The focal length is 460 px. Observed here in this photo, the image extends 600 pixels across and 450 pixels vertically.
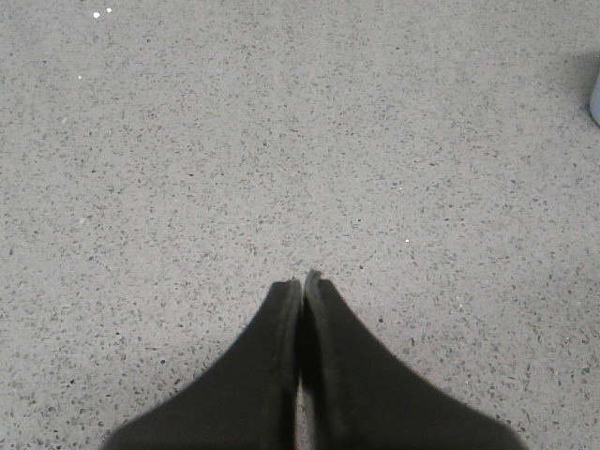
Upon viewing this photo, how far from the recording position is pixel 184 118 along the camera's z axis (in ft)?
1.106

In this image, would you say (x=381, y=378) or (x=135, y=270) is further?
(x=135, y=270)

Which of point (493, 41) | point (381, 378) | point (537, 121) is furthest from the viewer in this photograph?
point (493, 41)

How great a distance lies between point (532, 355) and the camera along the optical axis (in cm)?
25.0

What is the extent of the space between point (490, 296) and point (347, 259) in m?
0.085

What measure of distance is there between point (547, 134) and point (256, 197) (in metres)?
0.213

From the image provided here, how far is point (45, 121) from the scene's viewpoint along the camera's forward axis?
33.4 cm

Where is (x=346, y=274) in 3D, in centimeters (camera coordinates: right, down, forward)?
(2.7, 4.2, 27.3)

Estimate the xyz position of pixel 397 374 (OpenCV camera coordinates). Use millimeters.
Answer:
(15, 27, 73)

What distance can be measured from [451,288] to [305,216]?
9.8cm

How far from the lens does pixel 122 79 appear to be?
0.357 m

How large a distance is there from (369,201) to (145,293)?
14.9 centimetres

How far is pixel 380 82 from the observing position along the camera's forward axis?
1.177 feet

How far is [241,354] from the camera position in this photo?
0.080m

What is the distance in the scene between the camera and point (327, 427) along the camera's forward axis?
0.068 m

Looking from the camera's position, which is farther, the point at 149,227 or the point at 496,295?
the point at 149,227

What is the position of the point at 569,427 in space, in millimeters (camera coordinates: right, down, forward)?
(134, 111, 231)

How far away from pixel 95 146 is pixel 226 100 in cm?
9.8

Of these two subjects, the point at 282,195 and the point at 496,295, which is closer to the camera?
the point at 496,295

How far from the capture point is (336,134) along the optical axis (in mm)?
330

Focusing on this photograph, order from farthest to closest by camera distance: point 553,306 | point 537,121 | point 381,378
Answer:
point 537,121 → point 553,306 → point 381,378

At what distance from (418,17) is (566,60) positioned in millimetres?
125

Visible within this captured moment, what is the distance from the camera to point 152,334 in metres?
0.253
